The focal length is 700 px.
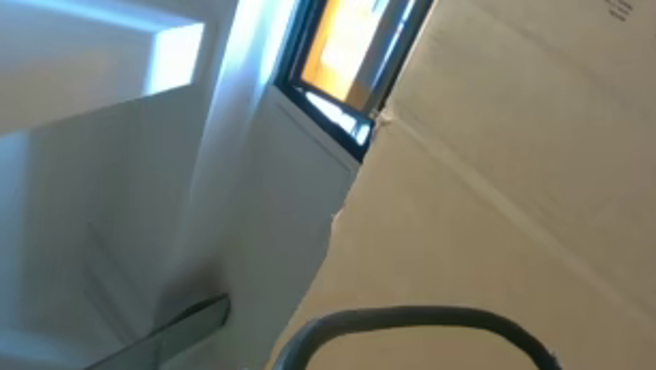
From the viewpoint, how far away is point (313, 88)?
3.810 m

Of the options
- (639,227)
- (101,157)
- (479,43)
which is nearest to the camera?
(639,227)

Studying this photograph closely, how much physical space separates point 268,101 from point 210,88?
1.596 ft

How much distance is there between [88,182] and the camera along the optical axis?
403.5cm

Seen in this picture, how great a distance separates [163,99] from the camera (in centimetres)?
364.9

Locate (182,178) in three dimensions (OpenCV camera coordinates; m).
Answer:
(-0.812, -0.037, 3.815)

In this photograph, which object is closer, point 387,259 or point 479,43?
point 479,43

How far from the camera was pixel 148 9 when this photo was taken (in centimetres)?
310.2

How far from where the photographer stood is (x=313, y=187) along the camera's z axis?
3.798m

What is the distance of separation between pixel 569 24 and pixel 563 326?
0.254m

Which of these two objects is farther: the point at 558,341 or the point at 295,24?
the point at 295,24

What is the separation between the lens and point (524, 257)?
0.607 m

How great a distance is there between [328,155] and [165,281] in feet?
4.910

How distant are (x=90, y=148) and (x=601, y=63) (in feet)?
12.047

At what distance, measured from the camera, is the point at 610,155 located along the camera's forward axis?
52.4 centimetres

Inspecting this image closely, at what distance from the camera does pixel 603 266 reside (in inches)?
21.96

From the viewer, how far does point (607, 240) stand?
0.549m

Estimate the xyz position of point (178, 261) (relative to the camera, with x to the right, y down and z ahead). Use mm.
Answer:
(-948, 483, 4342)

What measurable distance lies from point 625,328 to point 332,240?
12.70 inches

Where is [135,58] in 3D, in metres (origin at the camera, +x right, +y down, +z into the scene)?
(-0.857, -0.561, 3.014)

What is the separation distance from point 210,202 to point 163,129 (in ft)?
1.909

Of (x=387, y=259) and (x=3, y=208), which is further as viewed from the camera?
(x=3, y=208)

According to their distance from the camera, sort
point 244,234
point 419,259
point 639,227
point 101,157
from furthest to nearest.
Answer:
point 244,234
point 101,157
point 419,259
point 639,227
